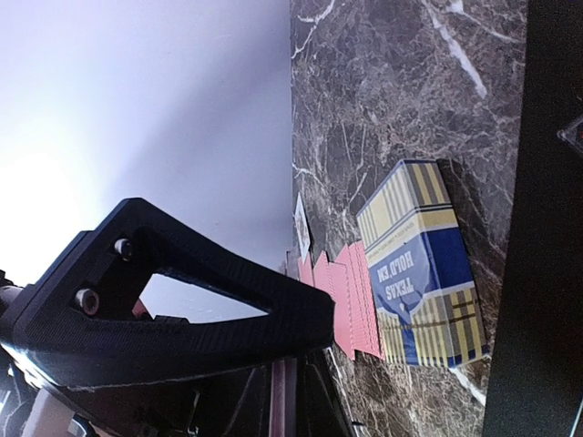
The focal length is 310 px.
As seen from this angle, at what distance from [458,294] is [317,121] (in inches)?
9.88

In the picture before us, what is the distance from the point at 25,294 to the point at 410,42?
0.191 m

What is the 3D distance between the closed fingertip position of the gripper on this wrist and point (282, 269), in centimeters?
53.1

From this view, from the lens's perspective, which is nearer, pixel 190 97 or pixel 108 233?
pixel 108 233

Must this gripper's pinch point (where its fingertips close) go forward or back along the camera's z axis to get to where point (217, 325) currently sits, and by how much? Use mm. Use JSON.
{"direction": "back", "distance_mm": 23}

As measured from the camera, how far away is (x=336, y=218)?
0.289 meters

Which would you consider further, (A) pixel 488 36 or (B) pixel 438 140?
(B) pixel 438 140

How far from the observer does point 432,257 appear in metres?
0.114

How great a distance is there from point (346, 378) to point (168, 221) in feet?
0.894

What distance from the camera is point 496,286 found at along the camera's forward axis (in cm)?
9.9

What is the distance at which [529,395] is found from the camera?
0.073 meters

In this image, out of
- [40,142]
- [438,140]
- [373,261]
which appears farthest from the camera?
[40,142]

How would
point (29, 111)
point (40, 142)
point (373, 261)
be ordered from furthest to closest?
1. point (40, 142)
2. point (29, 111)
3. point (373, 261)

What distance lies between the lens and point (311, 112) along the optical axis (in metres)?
0.340

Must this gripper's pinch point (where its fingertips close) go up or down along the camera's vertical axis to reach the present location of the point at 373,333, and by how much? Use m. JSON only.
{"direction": "down", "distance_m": 0.031}

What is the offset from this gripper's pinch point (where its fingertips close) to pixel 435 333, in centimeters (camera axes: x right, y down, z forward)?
(6.1, -0.6, 1.6)

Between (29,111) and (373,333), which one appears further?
(29,111)

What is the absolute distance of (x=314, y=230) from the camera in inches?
14.90

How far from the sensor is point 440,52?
0.113 metres

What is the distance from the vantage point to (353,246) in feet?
0.786

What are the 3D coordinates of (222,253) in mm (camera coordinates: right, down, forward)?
(-18, 10, 92)

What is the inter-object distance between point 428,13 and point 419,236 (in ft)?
0.340

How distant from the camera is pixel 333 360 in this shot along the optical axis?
33.0 centimetres

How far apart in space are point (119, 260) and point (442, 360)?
0.122 metres

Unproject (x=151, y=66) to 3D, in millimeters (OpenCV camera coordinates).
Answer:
(-203, -235, 413)

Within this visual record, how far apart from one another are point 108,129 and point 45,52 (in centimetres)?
18.8

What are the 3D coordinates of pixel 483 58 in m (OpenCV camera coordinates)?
(0.075, -0.060, 0.089)
